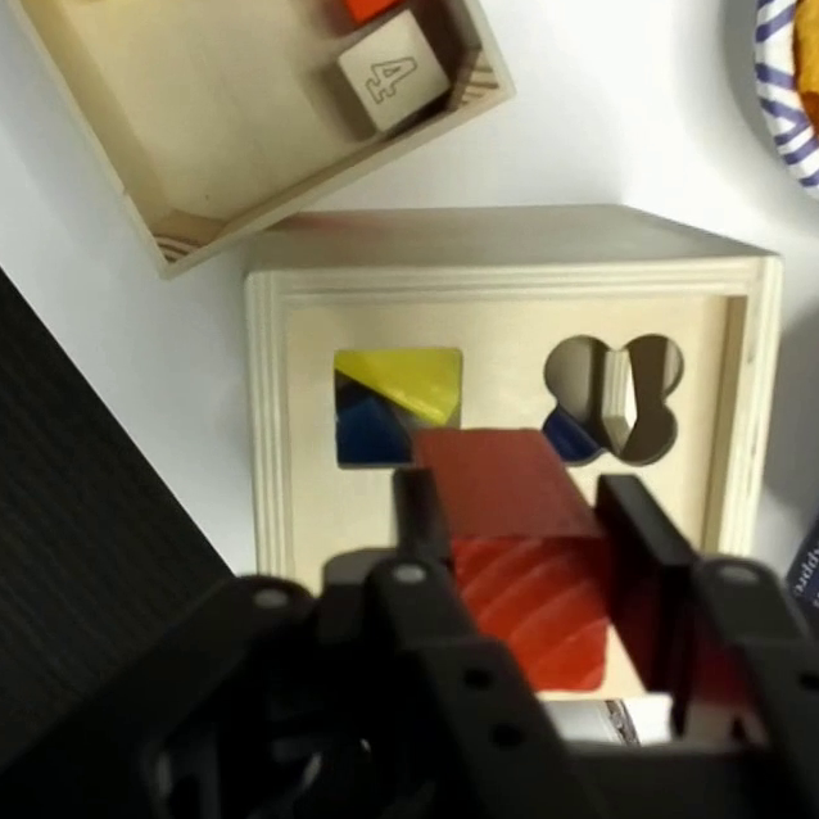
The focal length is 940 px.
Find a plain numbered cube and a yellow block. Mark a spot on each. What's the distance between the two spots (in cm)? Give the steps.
Plain numbered cube: pixel (393, 68), depth ≈ 32.7 cm
Yellow block: pixel (411, 376), depth ≈ 26.8 cm
Difference in the image plane ≈ 11.0 cm
Depth difference = 32.7 - 26.8 = 5.9 cm
Total distance = sqrt(difference in the image plane^2 + depth difference^2) = sqrt(11.0^2 + 5.9^2) = 12.5 cm
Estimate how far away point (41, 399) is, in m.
1.23
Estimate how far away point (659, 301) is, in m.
0.25
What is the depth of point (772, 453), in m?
0.41
